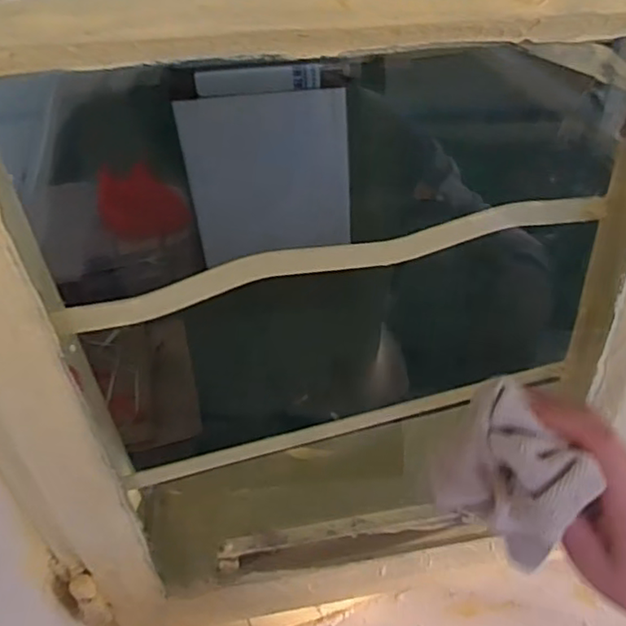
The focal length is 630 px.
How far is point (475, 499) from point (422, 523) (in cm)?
24.9

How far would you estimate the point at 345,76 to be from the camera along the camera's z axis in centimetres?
247.0

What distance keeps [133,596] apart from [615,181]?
1.538 feet

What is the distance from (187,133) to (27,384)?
244.6 centimetres

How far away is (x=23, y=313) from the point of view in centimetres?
33.7

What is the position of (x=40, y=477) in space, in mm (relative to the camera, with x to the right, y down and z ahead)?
(-166, 101, 410)

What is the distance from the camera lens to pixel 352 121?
102.07 inches

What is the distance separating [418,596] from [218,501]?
0.253 m

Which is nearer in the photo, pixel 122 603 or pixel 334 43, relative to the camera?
pixel 334 43

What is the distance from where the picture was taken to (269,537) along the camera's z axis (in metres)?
0.569

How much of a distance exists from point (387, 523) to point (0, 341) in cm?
37.4

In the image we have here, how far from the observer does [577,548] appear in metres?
0.340

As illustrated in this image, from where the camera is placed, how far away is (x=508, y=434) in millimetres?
315

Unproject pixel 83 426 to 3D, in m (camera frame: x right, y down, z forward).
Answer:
(-0.135, 0.068, 0.396)

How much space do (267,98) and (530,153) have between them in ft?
5.138

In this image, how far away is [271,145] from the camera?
2597 mm

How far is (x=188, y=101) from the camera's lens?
257.6 cm

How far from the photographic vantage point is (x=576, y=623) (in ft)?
1.940

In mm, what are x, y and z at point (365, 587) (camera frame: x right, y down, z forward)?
(48, 238, 549)
